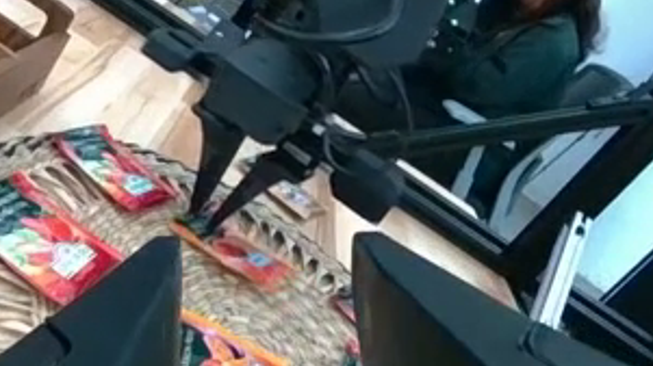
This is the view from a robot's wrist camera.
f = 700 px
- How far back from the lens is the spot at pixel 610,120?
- Around 0.890m
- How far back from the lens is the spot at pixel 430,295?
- Around 0.086m
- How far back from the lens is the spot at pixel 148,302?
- Around 0.080m
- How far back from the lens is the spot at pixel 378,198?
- Around 0.428m
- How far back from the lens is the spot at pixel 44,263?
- Around 0.327m
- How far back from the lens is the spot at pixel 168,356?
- Around 0.088m
